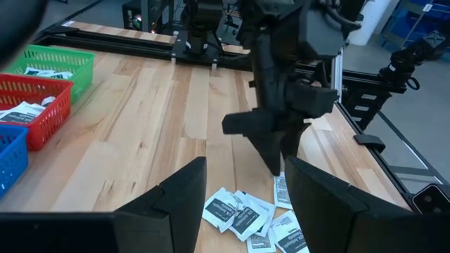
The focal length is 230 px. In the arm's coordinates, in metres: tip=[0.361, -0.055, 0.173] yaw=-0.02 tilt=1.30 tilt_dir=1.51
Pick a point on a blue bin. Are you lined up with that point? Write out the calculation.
Blue bin: pixel (13, 133)
Spot straight below the gripper: below the image
Gap right in the image ~ -0.255 m
Gap up in the image ~ 0.139 m
Image right, in the arm's axes = (cos(yaw), sin(yaw)) = (cos(-0.02), sin(-0.02)) = (1.000, -0.020)
Image up, in the arm's axes = (-sin(yaw), cos(yaw)) = (0.020, 1.000)
Move = gap right * image right + gap up * image up = -0.255 * (1.000, -0.020) + 0.139 * (0.020, 1.000) = (-0.252, 0.144) m
Goal = tip + move = (0.361, -0.055) + (-0.252, 0.144) = (0.109, 0.089) m
Length of the move = sqrt((-0.252)**2 + 0.144**2) = 0.290 m
Lined up (within 0.02 m)? 0.290 >= 0.02, so no
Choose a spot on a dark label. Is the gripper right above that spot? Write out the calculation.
Dark label: pixel (222, 211)
Spot straight below the gripper: below the image
Gap right in the image ~ 0.006 m
Gap up in the image ~ 0.097 m
Image right, in the arm's axes = (cos(yaw), sin(yaw)) = (cos(-0.02), sin(-0.02)) = (1.000, -0.020)
Image up, in the arm's axes = (-sin(yaw), cos(yaw)) = (0.020, 1.000)
Move = gap right * image right + gap up * image up = 0.006 * (1.000, -0.020) + 0.097 * (0.020, 1.000) = (0.008, 0.097) m
Goal = tip + move = (0.361, -0.055) + (0.008, 0.097) = (0.369, 0.042) m
Length of the move = sqrt(0.008**2 + 0.097**2) = 0.097 m
Lined up (within 0.02 m)? 0.097 >= 0.02, so no
